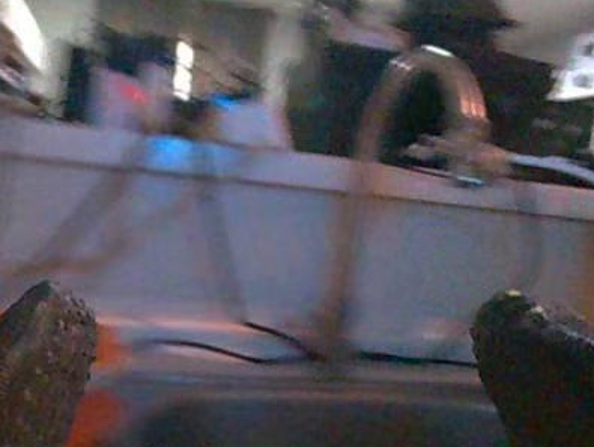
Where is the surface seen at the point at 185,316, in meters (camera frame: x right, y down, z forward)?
(-0.121, 0.102, 0.638)

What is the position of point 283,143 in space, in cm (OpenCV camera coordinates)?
(-1.5, -7.8, 61.3)

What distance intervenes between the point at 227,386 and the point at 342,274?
17.1 cm

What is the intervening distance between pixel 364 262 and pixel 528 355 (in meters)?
0.605

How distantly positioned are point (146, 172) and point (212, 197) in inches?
2.84

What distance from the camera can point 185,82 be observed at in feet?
2.069

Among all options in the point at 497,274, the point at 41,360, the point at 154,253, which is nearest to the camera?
the point at 41,360

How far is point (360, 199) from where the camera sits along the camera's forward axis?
640 millimetres

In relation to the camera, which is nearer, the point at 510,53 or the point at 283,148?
the point at 283,148

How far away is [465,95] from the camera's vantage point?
0.459 metres

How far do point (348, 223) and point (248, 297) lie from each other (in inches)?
5.20

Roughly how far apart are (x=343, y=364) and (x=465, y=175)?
0.267 m

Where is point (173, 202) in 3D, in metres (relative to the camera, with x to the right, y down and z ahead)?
(-0.127, -0.020, 0.610)

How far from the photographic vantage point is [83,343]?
93 millimetres

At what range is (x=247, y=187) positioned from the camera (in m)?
0.632

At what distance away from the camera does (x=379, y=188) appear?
0.655m

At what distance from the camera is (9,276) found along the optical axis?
56.6cm

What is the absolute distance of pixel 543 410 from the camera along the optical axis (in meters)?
0.082

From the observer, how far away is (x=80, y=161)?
1.890ft

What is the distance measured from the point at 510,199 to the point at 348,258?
0.685 ft

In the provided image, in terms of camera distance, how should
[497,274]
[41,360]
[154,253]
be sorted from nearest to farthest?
[41,360] → [154,253] → [497,274]

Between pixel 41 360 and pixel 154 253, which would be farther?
pixel 154 253

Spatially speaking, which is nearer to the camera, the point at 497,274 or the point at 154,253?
the point at 154,253
